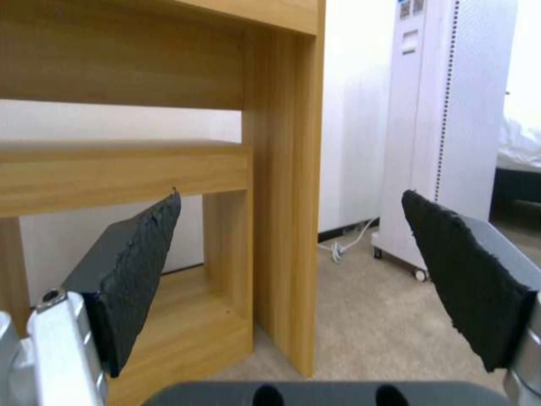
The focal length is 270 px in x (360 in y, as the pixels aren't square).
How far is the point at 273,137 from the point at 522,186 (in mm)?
1906

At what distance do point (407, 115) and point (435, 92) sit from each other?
13.3cm

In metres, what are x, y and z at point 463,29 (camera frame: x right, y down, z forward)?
(0.731, -0.487, 1.032)

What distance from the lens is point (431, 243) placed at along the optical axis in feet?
0.35

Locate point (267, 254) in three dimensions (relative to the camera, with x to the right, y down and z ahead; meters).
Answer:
(-0.014, 0.124, 0.838)

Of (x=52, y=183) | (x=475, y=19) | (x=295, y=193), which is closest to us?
(x=52, y=183)

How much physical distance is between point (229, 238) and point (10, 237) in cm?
55.6

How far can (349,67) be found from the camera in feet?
5.00

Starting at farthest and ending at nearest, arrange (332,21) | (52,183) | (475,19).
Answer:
(332,21), (475,19), (52,183)

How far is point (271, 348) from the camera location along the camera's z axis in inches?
33.16

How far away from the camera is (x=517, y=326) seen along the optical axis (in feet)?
0.24

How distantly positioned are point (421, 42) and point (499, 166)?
1.21 m

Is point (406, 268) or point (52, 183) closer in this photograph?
point (52, 183)

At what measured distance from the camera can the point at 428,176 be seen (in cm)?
112.9

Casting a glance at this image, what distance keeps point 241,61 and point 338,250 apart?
0.92m

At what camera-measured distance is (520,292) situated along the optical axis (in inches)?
2.84

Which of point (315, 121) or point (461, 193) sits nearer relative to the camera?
point (315, 121)

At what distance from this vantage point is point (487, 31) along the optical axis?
1103mm

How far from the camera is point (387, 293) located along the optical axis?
1.12m

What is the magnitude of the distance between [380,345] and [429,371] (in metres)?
0.14

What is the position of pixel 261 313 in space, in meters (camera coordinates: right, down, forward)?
(-0.034, 0.283, 0.903)

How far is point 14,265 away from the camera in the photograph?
688 mm
